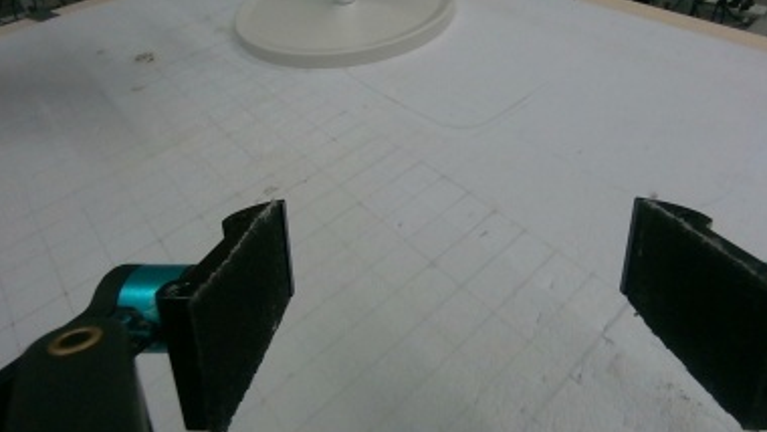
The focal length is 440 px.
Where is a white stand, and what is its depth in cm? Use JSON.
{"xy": [315, 23], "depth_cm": 38.8}
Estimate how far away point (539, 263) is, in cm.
21.0
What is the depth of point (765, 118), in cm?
27.3
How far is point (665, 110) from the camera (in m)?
0.285
